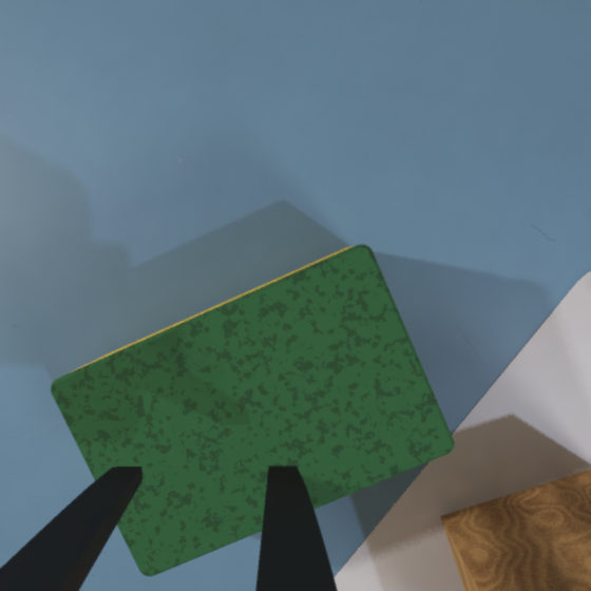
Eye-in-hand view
Operator: Please report the distance between the lens and point [318, 324].
Robot: ~12.3 centimetres
Operator: Please tell me the depth of the sponge at [256, 406] as seen from the camera.
Robot: ~12.5 centimetres
Operator: Tell me how far into the scene point [204, 538] sits, measured from the camera.
Robot: ~12.9 centimetres
Operator: camera to point [529, 563] distance pls
Robot: ~13.0 centimetres
